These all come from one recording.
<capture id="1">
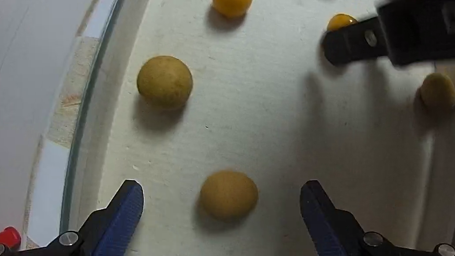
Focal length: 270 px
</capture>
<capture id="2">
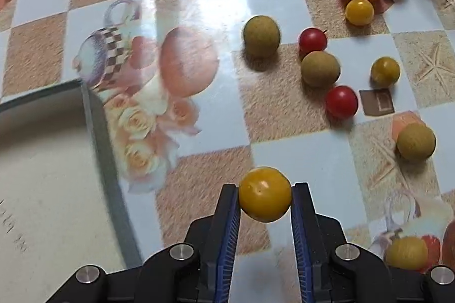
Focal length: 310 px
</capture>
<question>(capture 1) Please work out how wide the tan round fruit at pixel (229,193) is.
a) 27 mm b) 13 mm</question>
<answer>a</answer>
